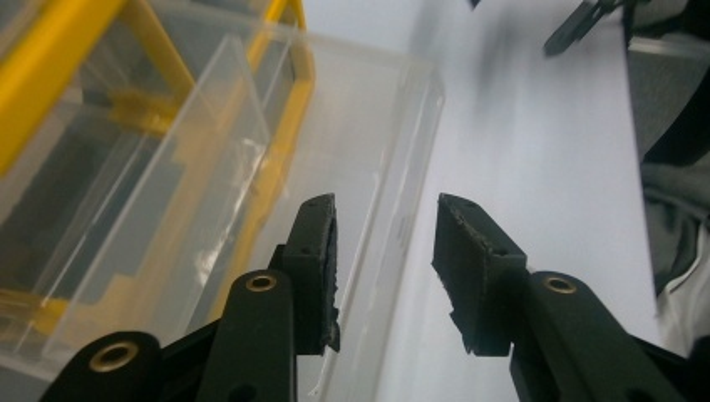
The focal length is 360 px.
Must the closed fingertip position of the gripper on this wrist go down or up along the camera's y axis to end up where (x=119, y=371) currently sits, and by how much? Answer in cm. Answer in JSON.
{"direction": "down", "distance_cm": 1.7}

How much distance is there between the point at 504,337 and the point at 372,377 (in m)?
0.207

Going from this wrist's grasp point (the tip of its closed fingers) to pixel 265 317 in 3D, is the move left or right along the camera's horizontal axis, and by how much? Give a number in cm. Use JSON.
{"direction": "left", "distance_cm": 2.5}

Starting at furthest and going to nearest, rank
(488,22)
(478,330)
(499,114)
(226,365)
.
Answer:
(488,22)
(499,114)
(478,330)
(226,365)

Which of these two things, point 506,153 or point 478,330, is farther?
point 506,153

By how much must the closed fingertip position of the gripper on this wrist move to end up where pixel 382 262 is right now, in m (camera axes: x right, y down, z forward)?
(0.013, 0.042, 0.180)

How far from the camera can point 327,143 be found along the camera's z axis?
1.109 feet

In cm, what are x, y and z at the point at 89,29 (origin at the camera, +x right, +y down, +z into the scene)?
(-8.7, -5.6, 11.8)

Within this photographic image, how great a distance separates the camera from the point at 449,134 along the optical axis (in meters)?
0.345

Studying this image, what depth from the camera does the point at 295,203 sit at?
31.8 centimetres

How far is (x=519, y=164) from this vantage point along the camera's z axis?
0.332 metres

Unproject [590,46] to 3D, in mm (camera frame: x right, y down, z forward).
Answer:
(252, -167, 386)

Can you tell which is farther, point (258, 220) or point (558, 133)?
point (558, 133)

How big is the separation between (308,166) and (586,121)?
0.890ft

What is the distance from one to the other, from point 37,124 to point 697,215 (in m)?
0.563

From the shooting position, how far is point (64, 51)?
11.2 centimetres

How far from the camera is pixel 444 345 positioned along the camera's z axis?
27.3 cm

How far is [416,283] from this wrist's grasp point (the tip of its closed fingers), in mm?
191

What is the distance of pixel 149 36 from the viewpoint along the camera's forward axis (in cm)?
15.1

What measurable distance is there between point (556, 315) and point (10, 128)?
0.475 feet

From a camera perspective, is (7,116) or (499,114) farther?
(499,114)

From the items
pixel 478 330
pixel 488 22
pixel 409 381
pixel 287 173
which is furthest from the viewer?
pixel 488 22

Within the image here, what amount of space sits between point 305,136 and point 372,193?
8.4 centimetres

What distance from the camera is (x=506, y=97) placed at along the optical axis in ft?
1.183

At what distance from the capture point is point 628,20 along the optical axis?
1.306ft

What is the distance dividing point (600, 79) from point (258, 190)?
1.171 feet

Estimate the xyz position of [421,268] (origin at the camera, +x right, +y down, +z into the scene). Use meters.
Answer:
(0.054, 0.055, 0.296)
